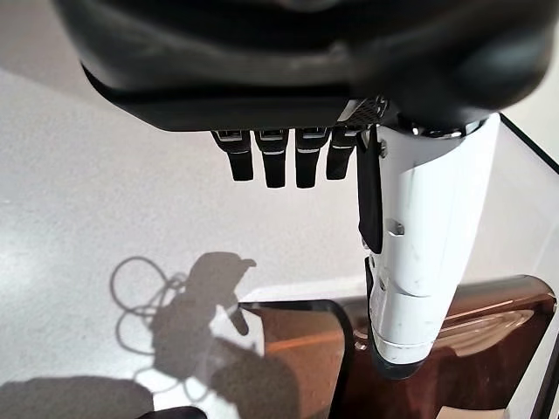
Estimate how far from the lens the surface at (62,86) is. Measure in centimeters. 58.9
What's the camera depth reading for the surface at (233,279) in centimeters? 53.0
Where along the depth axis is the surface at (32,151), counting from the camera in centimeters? 51.2
